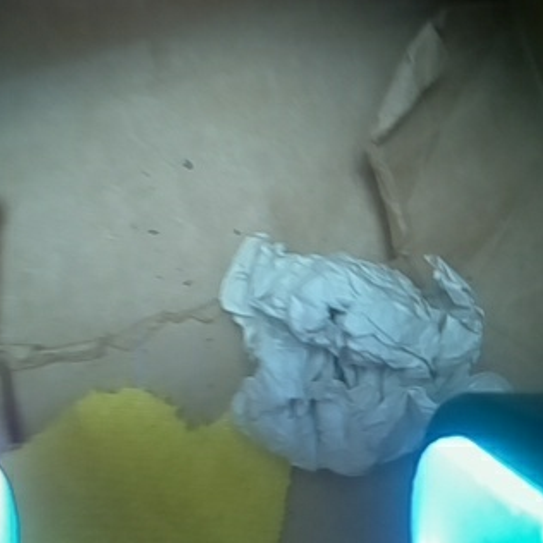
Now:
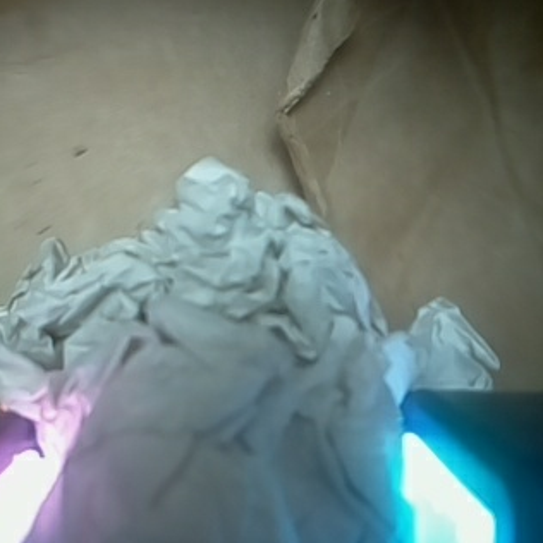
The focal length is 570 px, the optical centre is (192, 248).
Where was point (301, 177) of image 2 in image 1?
[385, 200]
